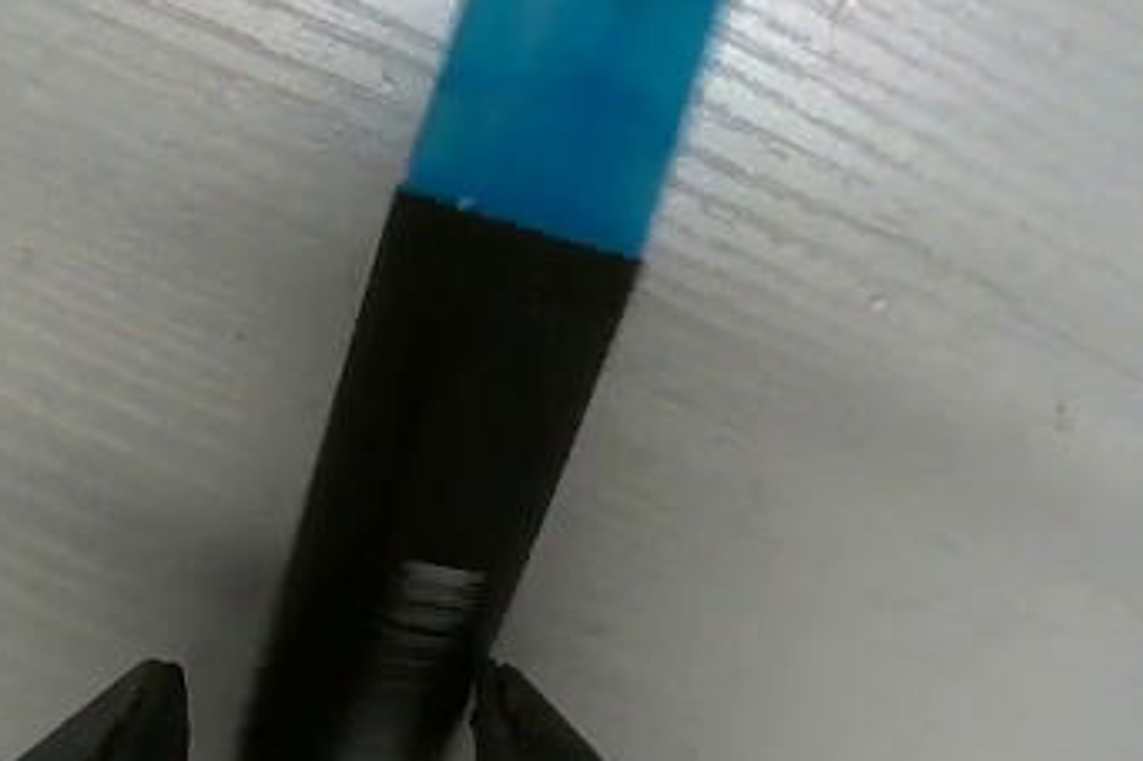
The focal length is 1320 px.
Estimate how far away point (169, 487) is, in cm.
15.1
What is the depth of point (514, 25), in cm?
12.0
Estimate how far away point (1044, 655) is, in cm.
15.2
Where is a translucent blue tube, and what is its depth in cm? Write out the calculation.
Location: (551, 132)
Opposite edges: (459, 12), (691, 89)
Size in the image = sqrt((691 - 459)^2 + (89 - 12)^2) = 244 px
Physical size: about 2.3 cm
Depth = focal length * physical size / size in the image = 1320 * 2.3 / 244 = 12.4 cm
